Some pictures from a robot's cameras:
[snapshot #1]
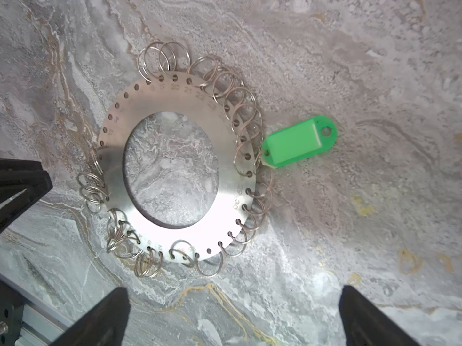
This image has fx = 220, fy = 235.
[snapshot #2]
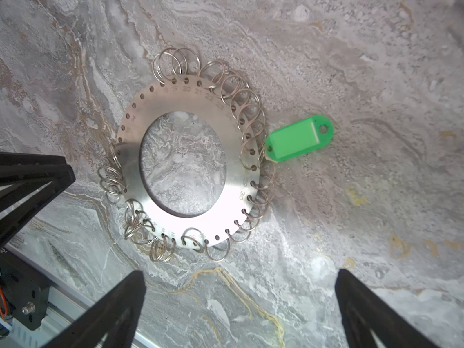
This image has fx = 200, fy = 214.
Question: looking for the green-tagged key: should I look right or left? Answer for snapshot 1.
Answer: Right

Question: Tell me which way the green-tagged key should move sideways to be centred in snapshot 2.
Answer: Left

